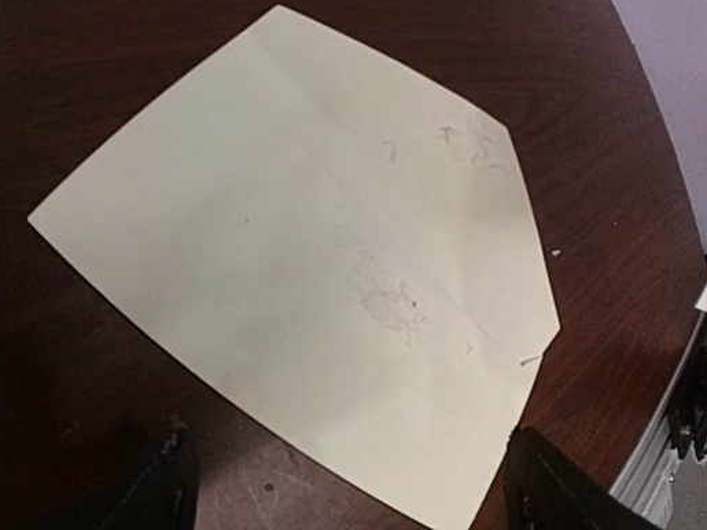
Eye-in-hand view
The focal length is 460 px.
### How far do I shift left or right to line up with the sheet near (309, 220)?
Left: 1.6 centimeters.

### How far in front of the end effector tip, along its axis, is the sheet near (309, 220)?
Around 9.4 centimeters.

